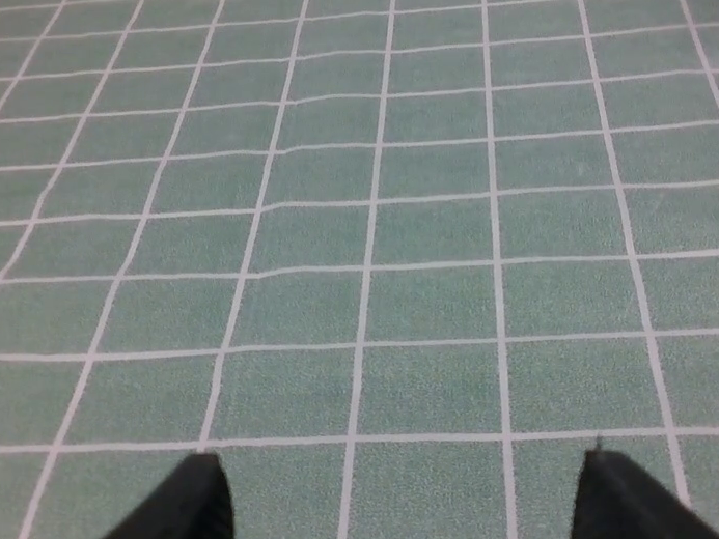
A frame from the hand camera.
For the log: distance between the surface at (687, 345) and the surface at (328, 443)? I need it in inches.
They're about 4.6 in apart.

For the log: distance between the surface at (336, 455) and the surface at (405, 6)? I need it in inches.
They're about 10.9 in apart.

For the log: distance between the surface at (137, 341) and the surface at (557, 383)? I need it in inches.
They're about 5.6 in apart.

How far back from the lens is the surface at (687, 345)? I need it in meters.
Maybe 0.292 m.

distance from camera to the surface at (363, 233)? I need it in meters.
The surface at (363, 233) sits about 0.350 m away.

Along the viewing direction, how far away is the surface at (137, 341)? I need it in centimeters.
Around 32.1 cm.

